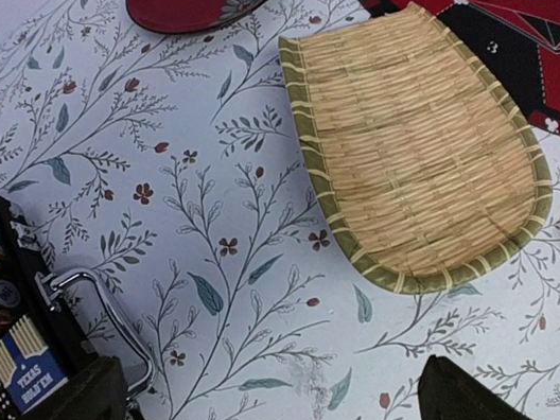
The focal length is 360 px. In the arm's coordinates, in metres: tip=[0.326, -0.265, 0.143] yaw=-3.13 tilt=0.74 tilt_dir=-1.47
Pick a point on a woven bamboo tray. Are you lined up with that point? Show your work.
Woven bamboo tray: at (429, 172)
Spot straight below the gripper: (290, 339)
Error right in the image ≈ 0.099 m
Error up in the image ≈ 0.110 m
Image right, in the arm's axes = (cos(yaw), sin(yaw)) = (cos(-3.13), sin(-3.13)) = (-1.000, -0.012)
Image up, in the arm's axes = (-sin(yaw), cos(yaw)) = (0.012, -1.000)
Move = error right · image right + error up · image up = 0.099 · (-1.000, -0.012) + 0.110 · (0.012, -1.000) = (-0.098, -0.111) m
New position = tip + move = (0.326, -0.265) + (-0.098, -0.111) = (0.228, -0.376) m
Length of the move = √((-0.098)² + (-0.111)²) = 0.148 m
Lined up (within 0.02 m)? 0.148 ≥ 0.02, so no
